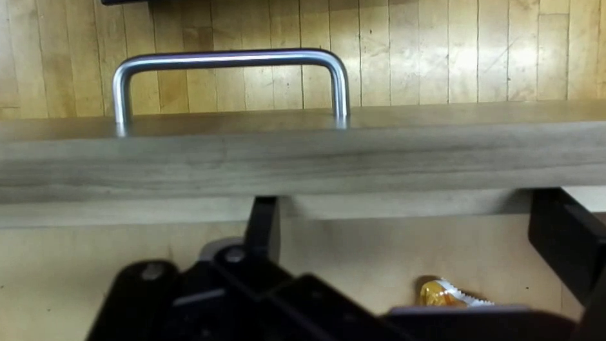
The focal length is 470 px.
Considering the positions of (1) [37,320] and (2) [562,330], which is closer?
(2) [562,330]

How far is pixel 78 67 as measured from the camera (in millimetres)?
958

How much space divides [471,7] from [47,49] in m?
0.848

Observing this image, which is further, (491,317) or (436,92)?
(436,92)

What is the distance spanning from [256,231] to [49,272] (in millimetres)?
190

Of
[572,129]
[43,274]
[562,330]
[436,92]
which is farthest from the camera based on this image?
[436,92]

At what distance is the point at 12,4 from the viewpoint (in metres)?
0.945

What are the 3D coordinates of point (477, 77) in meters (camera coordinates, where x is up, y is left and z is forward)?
(0.184, -0.346, 0.916)

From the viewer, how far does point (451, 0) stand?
894 millimetres

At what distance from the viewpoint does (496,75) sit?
0.913m

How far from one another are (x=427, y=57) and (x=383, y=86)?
0.102 meters

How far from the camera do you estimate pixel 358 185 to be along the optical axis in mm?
147

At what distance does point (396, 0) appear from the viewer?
2.950ft

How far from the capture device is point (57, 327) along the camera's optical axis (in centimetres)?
27.3

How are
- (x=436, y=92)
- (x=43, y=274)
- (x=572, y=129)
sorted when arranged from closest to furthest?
(x=572, y=129)
(x=43, y=274)
(x=436, y=92)

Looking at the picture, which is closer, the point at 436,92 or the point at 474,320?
the point at 474,320

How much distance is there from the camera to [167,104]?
95.9 cm

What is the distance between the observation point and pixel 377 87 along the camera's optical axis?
3.051 ft

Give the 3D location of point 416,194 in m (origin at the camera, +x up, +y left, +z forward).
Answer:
(-0.008, -0.036, 0.150)

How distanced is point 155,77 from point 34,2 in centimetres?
27.9

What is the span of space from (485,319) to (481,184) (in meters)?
0.062

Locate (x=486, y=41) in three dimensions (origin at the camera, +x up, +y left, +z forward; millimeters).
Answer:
(253, -360, 903)
